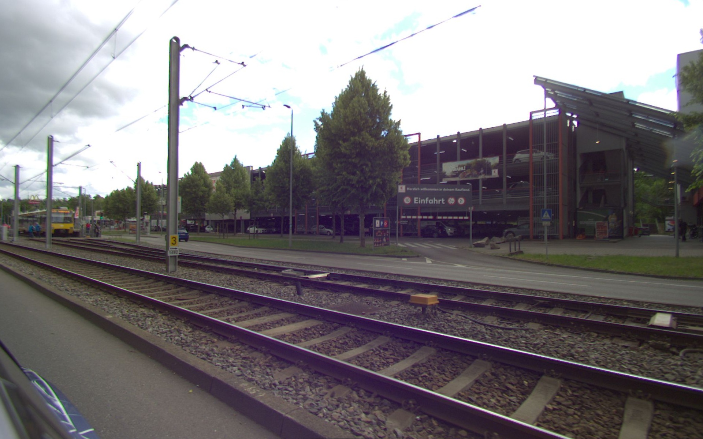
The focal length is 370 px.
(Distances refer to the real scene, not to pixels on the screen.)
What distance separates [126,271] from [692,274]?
1988cm

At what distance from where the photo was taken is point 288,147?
35.2 m

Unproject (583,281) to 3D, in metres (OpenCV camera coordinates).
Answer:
(7.41, 1.92, 11.43)

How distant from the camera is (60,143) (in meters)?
25.7

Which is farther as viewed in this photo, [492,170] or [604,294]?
[492,170]

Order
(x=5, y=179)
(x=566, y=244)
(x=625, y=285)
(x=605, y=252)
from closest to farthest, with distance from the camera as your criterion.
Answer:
1. (x=625, y=285)
2. (x=605, y=252)
3. (x=566, y=244)
4. (x=5, y=179)

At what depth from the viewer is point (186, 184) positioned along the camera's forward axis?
56.9 meters

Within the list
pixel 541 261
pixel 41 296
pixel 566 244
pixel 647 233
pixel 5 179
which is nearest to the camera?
pixel 41 296

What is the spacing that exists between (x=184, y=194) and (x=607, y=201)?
56.2m

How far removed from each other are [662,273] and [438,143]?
28.1 m

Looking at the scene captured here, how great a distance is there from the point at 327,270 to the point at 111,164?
30034 millimetres

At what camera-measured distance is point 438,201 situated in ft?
88.1

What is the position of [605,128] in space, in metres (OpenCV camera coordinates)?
(25.03, -8.45, 35.25)

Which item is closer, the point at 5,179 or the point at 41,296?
the point at 41,296

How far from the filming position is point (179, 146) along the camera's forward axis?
1210 centimetres

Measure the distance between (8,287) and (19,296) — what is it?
5.63 ft

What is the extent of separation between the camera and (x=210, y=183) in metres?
58.7

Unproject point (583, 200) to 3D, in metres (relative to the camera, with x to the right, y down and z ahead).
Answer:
(25.26, -1.83, 38.80)

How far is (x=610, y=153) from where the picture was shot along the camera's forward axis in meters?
36.4

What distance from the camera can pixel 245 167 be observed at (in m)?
51.8

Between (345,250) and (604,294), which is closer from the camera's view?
(604,294)

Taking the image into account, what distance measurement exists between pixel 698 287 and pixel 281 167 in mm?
29596

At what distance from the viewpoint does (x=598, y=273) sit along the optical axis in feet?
48.5
